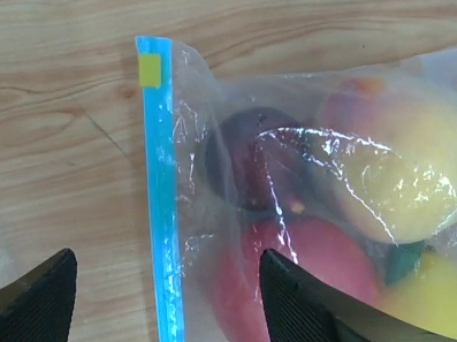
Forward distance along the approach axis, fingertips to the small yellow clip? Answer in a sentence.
To be level with the small yellow clip, the gripper must still advance 9.4 cm.
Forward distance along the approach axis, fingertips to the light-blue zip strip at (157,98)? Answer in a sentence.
To be level with the light-blue zip strip at (157,98), the gripper must still advance 8.4 cm.
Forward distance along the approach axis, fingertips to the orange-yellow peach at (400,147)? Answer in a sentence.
To be level with the orange-yellow peach at (400,147), the gripper must still advance 5.3 cm.
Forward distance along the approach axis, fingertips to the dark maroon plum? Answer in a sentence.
To be level with the dark maroon plum, the gripper must still advance 6.1 cm.
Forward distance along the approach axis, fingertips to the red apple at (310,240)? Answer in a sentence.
To be level with the red apple at (310,240), the gripper must still advance 3.4 cm.
